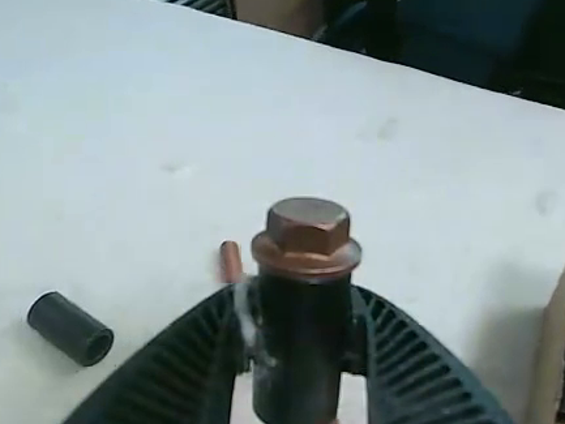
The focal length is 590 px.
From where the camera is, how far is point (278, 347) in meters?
0.12

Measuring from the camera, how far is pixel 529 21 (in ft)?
1.46

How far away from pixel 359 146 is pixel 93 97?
184 millimetres

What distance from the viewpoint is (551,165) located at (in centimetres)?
36.3

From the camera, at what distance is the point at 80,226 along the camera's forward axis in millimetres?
305

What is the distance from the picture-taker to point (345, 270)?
11.0 cm

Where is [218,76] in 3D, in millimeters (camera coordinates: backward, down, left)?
(-434, -99, 47)

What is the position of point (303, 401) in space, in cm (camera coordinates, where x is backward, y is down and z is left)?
(-11.9, 3.8, -0.4)

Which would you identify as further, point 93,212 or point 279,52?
point 279,52

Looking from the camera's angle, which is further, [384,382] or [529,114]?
[529,114]

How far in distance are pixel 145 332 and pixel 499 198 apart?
0.21 metres

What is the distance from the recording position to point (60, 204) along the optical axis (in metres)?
0.32

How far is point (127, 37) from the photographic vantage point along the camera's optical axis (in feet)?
1.58

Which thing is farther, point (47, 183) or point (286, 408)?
point (47, 183)

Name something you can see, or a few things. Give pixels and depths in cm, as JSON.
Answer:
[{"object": "loose black sleeve", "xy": [71, 329], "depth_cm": 24.0}]

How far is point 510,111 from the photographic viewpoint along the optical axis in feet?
1.35

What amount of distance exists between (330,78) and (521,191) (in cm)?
16.7

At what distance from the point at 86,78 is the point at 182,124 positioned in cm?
9.6
